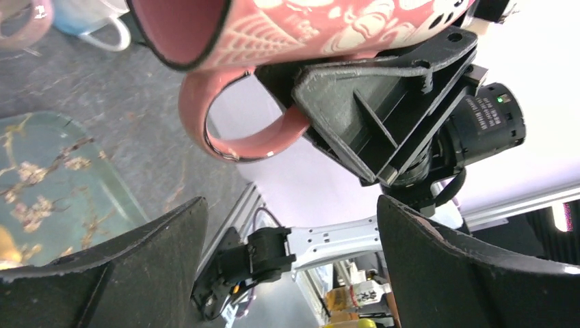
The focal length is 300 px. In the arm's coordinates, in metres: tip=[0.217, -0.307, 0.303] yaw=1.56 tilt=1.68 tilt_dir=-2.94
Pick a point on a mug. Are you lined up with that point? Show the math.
Mug: at (308, 27)
Going straight down, the gripper lands: left of the image
Offset right in the image ≈ -0.076 m, ignoring height (the point only appears right of the landing spot because of the viewpoint)
Offset up in the image ≈ -0.031 m
Image right, in the arm's axes = (cos(yaw), sin(yaw)) = (cos(1.56), sin(1.56)) = (0.011, 1.000)
Image up, in the arm's axes = (-sin(yaw), cos(yaw)) = (-1.000, 0.011)
Move = offset right × image right + offset up × image up = -0.076 × (0.011, 1.000) + (-0.031) × (-1.000, 0.011) = (0.030, -0.076) m
Goal = tip + move = (0.217, -0.307) + (0.030, -0.076) = (0.247, -0.383) m
Distance to move = √(0.030² + (-0.076)²) = 0.082 m
Lined up (within 0.02 m)? 0.082 ≥ 0.02, so no
